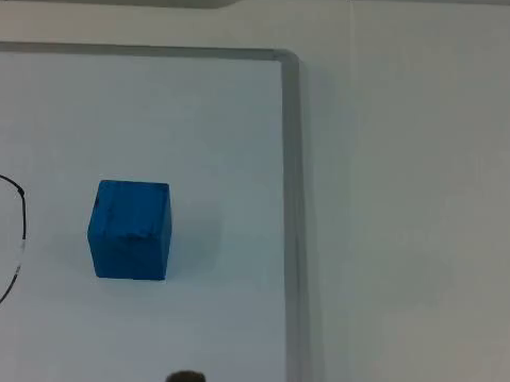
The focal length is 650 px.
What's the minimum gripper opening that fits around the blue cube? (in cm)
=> 5.7 centimeters
